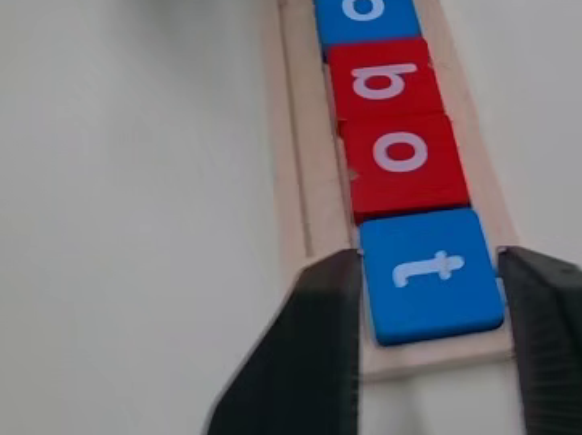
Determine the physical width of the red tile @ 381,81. 31 millimeters
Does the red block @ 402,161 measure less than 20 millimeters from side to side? no
